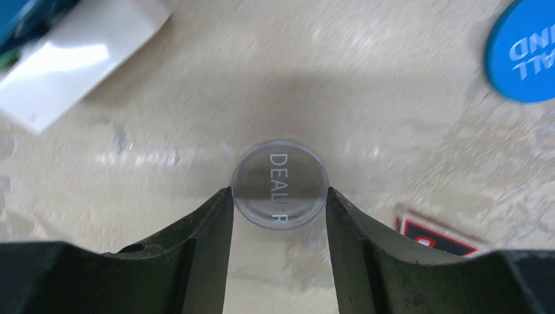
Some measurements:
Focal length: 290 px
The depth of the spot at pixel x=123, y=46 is 0.093 metres.
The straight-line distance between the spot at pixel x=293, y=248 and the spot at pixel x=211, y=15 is 0.133 metres.
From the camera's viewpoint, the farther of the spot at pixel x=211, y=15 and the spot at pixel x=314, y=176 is the spot at pixel x=314, y=176.
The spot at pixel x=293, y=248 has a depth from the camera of 0.174 metres.
